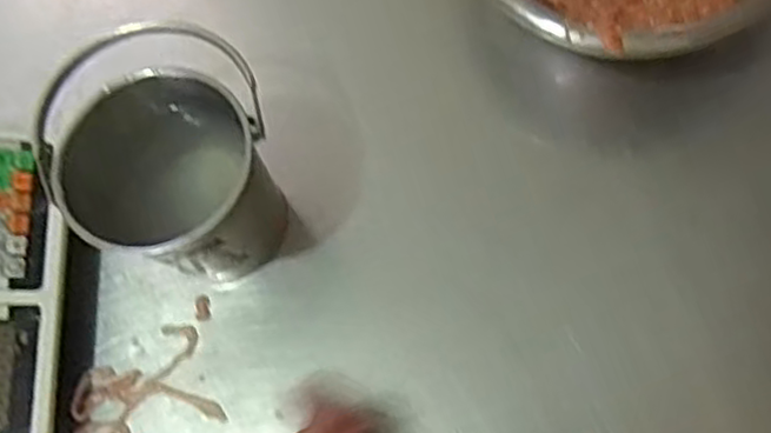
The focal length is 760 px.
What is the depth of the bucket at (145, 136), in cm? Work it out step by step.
Edge pixels: (184, 22), (184, 273)
Real size ≈ 19.5 cm
Apparent size = 273 − 22 = 251 px
Distance from the camera = focal length × real size / apparent size = 760 × 19.5 / 251 = 59.0 cm
